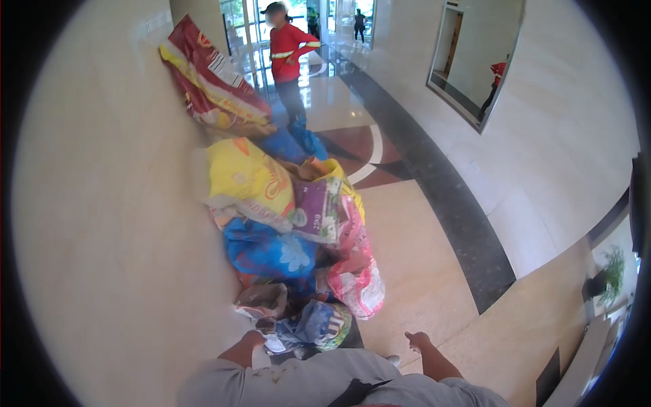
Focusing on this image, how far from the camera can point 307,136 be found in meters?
1.594

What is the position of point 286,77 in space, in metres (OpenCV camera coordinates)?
(-0.390, -1.160, 1.598)

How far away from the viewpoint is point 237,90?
72.5 centimetres

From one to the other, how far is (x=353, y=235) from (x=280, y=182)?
528 mm

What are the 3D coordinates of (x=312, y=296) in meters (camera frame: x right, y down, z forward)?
(-0.097, 0.512, 1.090)

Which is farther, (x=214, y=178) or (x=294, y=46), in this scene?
(x=294, y=46)

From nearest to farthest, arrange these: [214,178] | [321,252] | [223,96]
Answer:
[214,178]
[223,96]
[321,252]

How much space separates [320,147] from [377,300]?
1.262 metres

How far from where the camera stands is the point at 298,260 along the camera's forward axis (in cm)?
100.3

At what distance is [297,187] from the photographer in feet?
3.517

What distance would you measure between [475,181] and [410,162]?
712 mm

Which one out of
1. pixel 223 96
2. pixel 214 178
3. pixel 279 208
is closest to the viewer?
pixel 214 178

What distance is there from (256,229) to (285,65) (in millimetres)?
1457

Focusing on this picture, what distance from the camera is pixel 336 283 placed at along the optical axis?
3.382ft

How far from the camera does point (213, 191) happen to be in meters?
0.573

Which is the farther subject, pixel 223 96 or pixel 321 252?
pixel 321 252

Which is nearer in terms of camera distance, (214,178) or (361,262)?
(214,178)

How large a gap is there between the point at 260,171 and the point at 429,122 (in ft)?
7.041

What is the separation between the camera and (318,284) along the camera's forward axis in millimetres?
1113

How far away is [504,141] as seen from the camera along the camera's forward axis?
4.485 ft

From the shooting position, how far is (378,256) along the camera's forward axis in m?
1.482

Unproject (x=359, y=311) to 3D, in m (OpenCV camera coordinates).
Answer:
(0.181, 0.638, 1.130)

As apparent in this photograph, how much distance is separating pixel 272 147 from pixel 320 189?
1.027 ft
